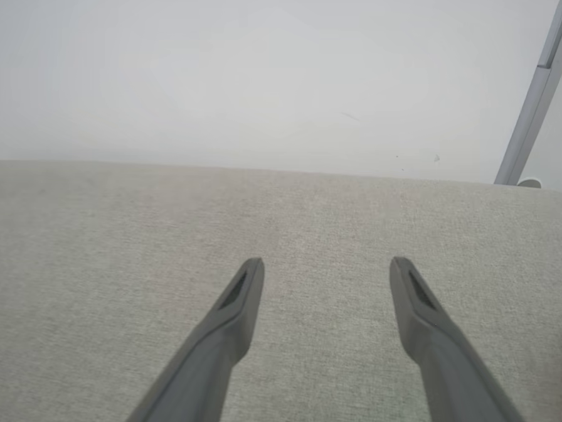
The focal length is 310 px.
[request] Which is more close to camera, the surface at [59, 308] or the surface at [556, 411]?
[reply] surface at [556, 411]
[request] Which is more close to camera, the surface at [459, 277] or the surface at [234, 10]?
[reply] surface at [459, 277]
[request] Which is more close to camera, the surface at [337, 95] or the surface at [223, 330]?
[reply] surface at [223, 330]
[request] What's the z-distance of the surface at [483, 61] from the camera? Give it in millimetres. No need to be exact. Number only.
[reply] 404
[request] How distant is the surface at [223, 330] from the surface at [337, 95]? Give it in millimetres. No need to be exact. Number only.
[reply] 464
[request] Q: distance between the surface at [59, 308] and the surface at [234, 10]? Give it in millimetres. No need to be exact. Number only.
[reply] 412
